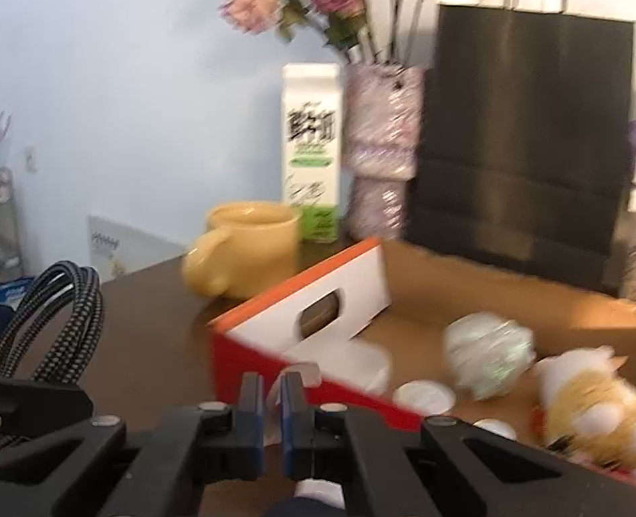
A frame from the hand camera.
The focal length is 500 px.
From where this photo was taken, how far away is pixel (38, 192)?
1.462 metres
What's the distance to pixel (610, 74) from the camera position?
0.446 metres
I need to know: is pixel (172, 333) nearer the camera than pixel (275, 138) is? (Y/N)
Y
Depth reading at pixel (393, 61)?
0.592 metres
